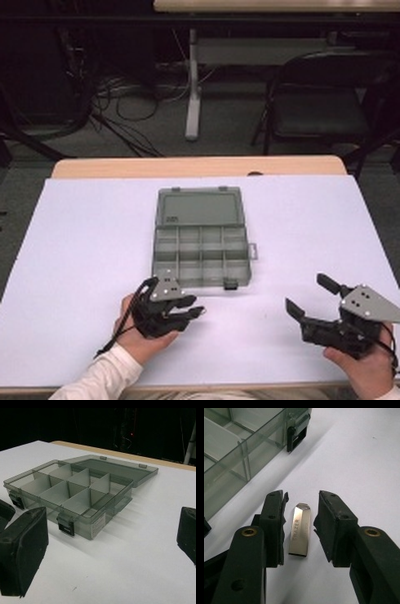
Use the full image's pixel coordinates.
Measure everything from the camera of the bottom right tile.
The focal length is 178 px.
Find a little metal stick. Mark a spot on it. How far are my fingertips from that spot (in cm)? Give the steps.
Where the fingertips would meet: pixel (305, 509), depth ≈ 11.2 cm
Little metal stick: pixel (299, 531), depth ≈ 12.2 cm
Ahead = object depth - fingertip depth = 12.2 - 11.2 = 1.0 cm
Right of the fingertips ≈ -0.3 cm
Down from the fingertips ≈ 1.5 cm
Straight-line distance = √(ahead² + right² + down²) = √(1.0² + (-0.3)² + 1.5²) = 1.8 cm
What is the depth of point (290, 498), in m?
0.139
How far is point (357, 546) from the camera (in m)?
0.063
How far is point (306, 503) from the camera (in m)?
0.138
